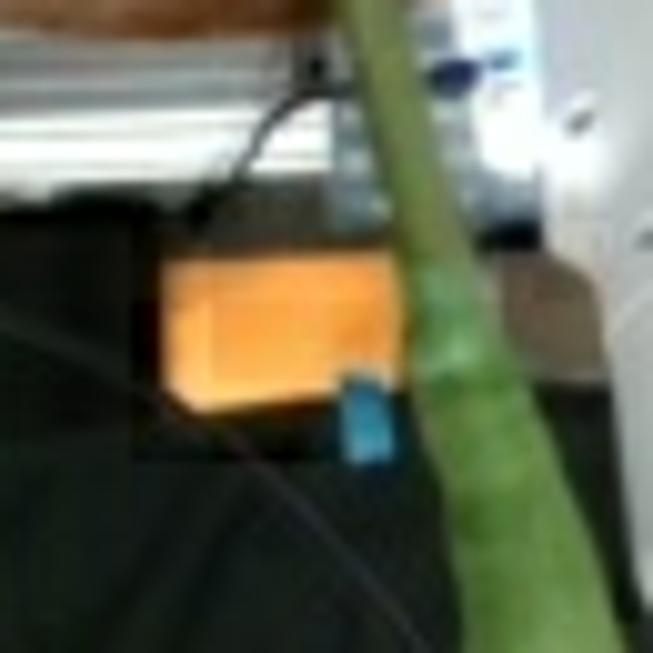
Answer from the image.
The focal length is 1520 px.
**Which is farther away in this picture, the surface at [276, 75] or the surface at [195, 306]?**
surface at [195, 306]

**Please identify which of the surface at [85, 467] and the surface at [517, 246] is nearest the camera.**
surface at [85, 467]

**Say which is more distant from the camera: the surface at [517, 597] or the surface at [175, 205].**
surface at [175, 205]

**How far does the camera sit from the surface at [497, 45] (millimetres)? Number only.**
498

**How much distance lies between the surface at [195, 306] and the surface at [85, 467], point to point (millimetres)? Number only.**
1192

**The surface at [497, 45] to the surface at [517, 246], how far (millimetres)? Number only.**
1783

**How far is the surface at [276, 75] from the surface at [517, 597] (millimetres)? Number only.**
549

